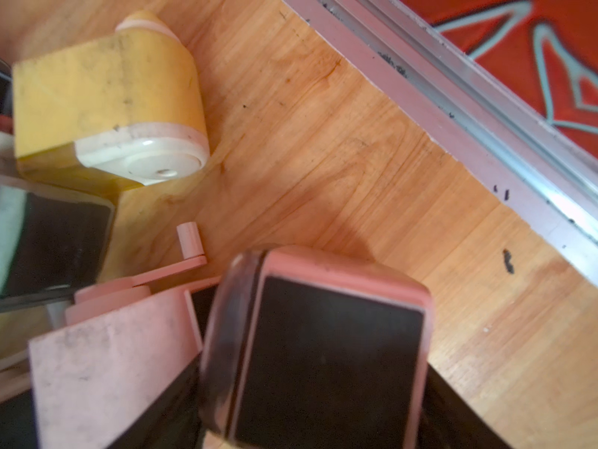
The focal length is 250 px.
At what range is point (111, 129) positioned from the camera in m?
0.120

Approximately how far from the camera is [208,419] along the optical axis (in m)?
0.070

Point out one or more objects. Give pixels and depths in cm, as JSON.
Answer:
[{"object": "crank", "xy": [189, 243], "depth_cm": 15.6}]

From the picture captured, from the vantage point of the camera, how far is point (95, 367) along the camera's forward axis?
102mm

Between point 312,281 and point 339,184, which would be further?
point 339,184

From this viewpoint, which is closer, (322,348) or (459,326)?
(322,348)

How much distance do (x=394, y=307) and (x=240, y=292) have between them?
42 millimetres

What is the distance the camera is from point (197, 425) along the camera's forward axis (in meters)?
0.083

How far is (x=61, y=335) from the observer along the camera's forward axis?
107mm

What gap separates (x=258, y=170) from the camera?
0.521ft

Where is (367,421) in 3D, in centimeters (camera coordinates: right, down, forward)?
(1.8, 4.8, 6.6)

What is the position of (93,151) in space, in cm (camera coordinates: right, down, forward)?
(-9.7, -3.2, 12.2)

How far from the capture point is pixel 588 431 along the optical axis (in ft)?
0.405

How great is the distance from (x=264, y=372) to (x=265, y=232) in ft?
0.309

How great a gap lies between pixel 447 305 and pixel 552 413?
71mm

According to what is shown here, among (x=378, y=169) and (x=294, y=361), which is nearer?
(x=294, y=361)

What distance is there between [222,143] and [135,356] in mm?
115

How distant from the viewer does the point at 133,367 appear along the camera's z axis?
100 millimetres
